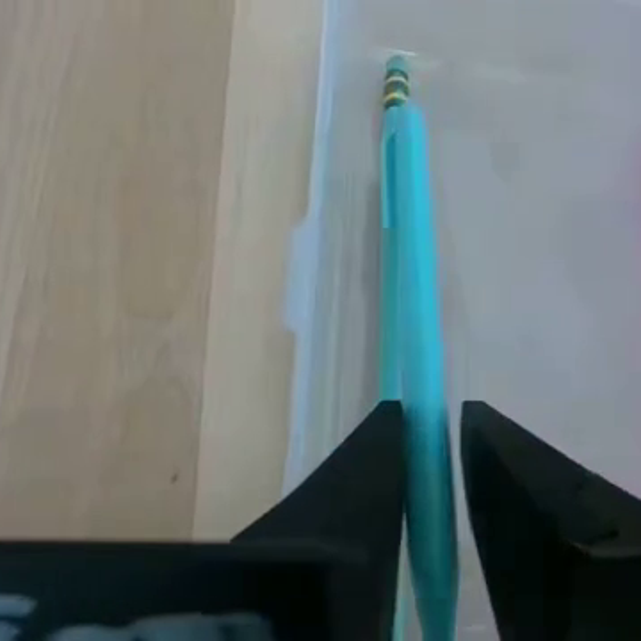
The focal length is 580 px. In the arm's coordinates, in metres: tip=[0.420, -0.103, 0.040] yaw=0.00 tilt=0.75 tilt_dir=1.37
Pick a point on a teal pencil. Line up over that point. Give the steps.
Teal pencil: at (408, 305)
Going straight down, the gripper lands at: (430, 421)
Gap right in the image ≈ -0.004 m
Gap up in the image ≈ 0.023 m
Image right, in the arm's axes = (cos(yaw), sin(yaw)) = (cos(0.00), sin(0.00)) = (1.000, 0.000)
Image up, in the arm's axes = (-sin(yaw), cos(yaw)) = (0.000, 1.000)
Move = gap right × image right + gap up × image up = -0.004 × (1.000, 0.000) + 0.023 × (0.000, 1.000) = (-0.004, 0.023) m
New position = tip + move = (0.420, -0.103) + (-0.004, 0.023) = (0.416, -0.080) m
Length of the move = √((-0.004)² + 0.023²) = 0.023 m
Lined up before moving (within 0.02 m)? 0.023 ≥ 0.02, so no
